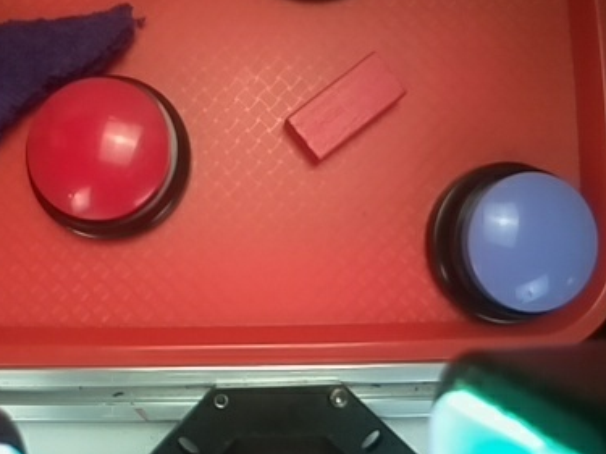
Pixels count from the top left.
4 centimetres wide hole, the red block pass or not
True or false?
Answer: True.
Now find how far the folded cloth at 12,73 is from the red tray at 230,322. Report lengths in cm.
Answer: 17.7 centimetres.
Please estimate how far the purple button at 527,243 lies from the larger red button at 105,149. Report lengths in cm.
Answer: 20.9 centimetres.
